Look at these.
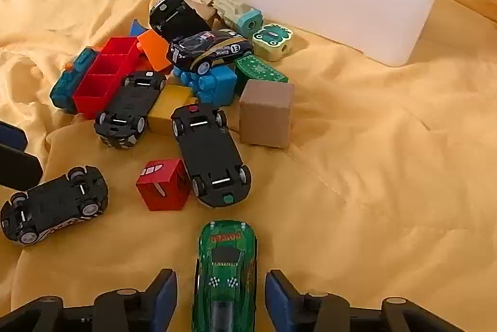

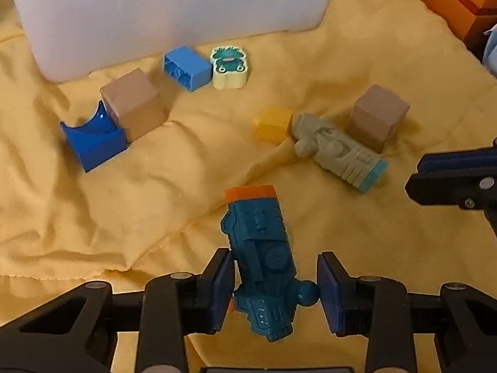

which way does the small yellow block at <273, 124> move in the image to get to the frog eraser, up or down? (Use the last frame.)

up

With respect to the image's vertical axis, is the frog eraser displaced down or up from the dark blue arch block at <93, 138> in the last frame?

up

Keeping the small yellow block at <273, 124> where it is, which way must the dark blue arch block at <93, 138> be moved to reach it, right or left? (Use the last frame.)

right

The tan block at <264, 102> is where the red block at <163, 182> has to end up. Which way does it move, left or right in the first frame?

right

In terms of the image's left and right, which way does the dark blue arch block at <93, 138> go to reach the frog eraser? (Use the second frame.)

right

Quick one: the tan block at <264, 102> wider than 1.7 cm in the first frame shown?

yes

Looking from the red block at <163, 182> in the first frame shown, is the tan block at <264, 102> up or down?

up

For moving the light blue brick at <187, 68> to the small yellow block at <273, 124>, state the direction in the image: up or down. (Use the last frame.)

down

